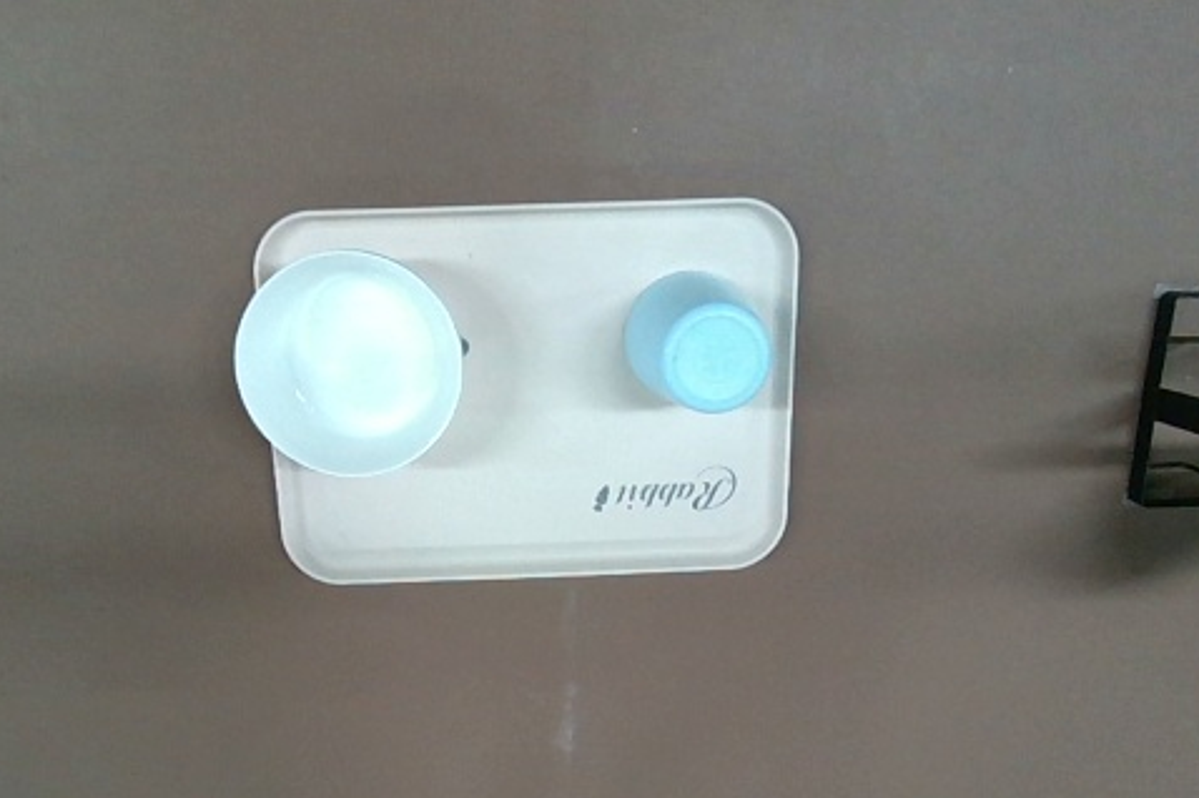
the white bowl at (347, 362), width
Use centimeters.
My estimate is 12 centimeters.

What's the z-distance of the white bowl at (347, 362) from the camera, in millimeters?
About 547 millimeters.

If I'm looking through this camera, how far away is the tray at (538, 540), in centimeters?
That's 60 centimeters.

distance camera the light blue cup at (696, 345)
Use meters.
Close to 0.48 meters.

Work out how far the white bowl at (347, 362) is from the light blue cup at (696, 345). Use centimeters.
Around 20 centimeters, point to point.

